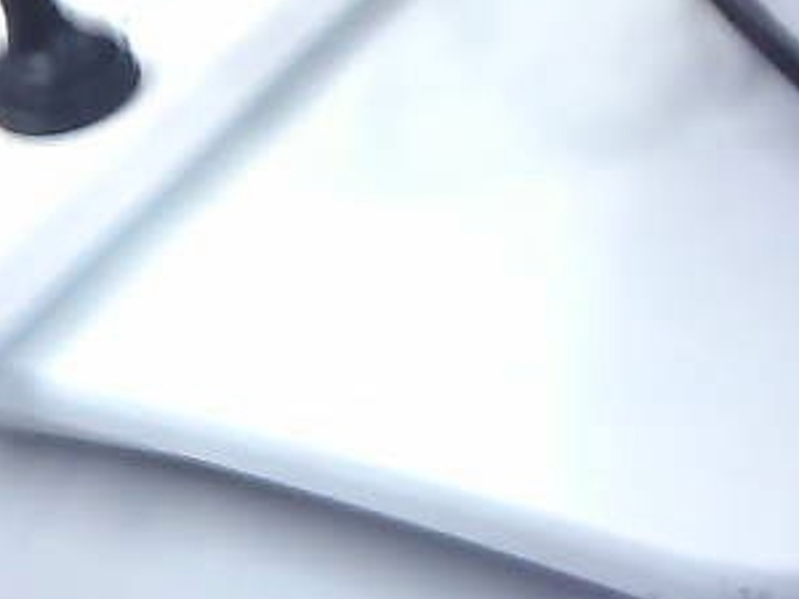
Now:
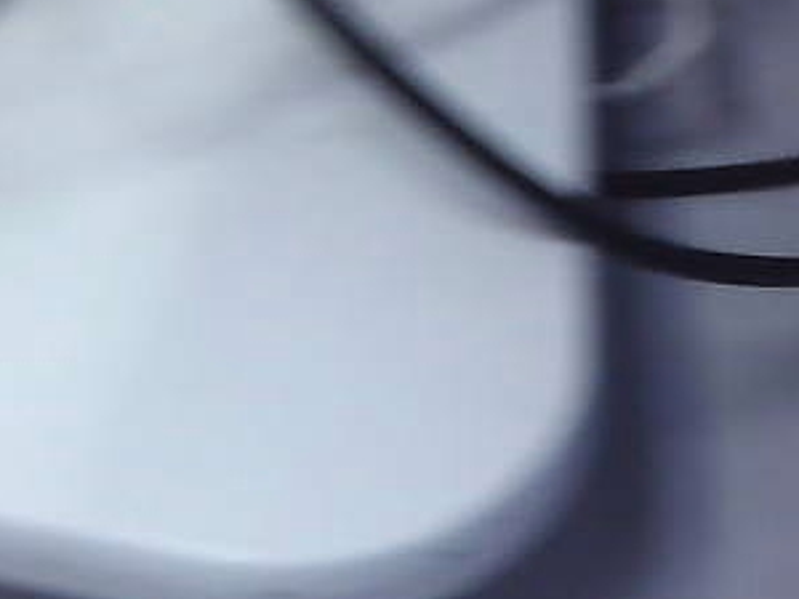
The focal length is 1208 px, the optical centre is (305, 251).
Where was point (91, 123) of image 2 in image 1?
[507, 124]
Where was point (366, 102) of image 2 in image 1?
[780, 112]
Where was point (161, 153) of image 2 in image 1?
[579, 156]
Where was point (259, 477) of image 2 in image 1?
[723, 483]
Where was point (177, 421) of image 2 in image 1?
[635, 422]
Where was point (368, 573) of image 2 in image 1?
out of view
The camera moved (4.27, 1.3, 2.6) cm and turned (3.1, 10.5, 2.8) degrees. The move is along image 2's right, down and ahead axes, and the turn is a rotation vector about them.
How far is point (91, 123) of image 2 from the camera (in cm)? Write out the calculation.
In image 1: (507, 124)
Lens distortion: small
With the camera's turn undone = (507, 124) rotated by (-3.1, -10.5, -2.8) degrees = (279, 187)
Parallax in x = 279 - 91 = 188 px
Pixels from centre = 279 - 305 = -26 px
Depth = (focal length * move right - pixels from centre * move ahead) / parallax = (1208 * 4.27 - (-26) * 2.6) / 188 = (5158.16 - (-67.6)) / 188 = 5225.76 / 188 = 27.8 cm
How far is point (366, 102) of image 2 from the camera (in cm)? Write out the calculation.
In image 1: (780, 112)
Lens distortion: small
With the camera's turn undone = (780, 112) rotated by (-3.1, -10.5, -2.8) degrees = (532, 167)
Parallax in x = 532 - 366 = 166 px
Pixels from centre = 532 - 305 = 227 px
Depth = (focal length * move right - pixels from centre * move ahead) / parallax = (1208 * 4.27 - 227 * 2.6) / 166 = (5158.16 - 590.2) / 166 = 4567.96 / 166 = 27.5 cm
